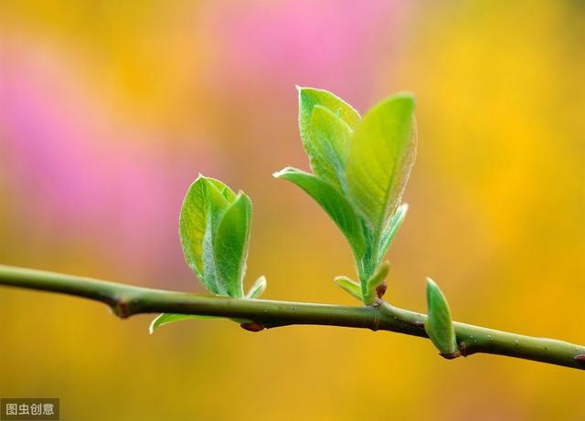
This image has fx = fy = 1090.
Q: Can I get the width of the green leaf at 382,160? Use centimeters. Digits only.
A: 0.8
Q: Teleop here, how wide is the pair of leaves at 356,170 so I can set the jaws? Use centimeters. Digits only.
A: 1.9
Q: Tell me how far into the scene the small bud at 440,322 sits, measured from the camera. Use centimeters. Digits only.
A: 14.1
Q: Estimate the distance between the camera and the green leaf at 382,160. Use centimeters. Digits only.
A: 14.2
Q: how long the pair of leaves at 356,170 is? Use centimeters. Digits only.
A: 2.7
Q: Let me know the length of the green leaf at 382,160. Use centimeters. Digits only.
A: 1.9
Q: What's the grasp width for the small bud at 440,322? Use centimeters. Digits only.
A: 0.4
